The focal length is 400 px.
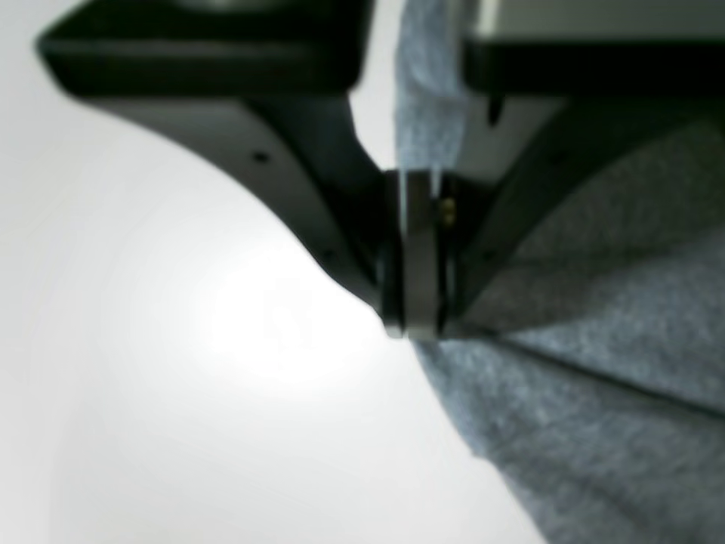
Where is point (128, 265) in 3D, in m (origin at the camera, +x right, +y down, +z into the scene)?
(-0.102, -0.003, 0.195)

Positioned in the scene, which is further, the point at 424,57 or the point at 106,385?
the point at 106,385

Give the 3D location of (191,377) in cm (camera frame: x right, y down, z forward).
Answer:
(-7.0, 4.3, 17.8)

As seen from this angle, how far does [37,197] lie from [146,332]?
9.6 centimetres

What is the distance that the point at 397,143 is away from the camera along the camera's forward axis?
0.457 feet

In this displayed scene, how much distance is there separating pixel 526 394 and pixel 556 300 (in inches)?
1.20

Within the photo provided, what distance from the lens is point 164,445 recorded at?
0.18m

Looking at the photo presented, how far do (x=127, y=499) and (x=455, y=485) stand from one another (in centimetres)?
14.3

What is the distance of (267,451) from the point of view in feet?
0.53

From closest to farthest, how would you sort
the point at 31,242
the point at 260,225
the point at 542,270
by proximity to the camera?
1. the point at 542,270
2. the point at 260,225
3. the point at 31,242

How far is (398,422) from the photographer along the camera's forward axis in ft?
0.47

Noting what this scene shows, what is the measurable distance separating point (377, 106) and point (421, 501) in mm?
141

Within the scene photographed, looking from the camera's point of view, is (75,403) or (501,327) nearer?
(501,327)

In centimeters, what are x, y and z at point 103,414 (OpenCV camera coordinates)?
(-11.3, 6.3, 19.5)

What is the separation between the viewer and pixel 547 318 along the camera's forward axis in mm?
122

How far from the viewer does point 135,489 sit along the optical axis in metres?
0.19

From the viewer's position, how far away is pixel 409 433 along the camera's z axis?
0.14 m

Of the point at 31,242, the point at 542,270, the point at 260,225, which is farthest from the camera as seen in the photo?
the point at 31,242

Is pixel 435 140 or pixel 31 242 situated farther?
pixel 31 242

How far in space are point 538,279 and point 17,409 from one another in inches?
9.83

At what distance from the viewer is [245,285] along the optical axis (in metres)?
0.17

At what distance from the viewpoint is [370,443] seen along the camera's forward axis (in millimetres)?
146
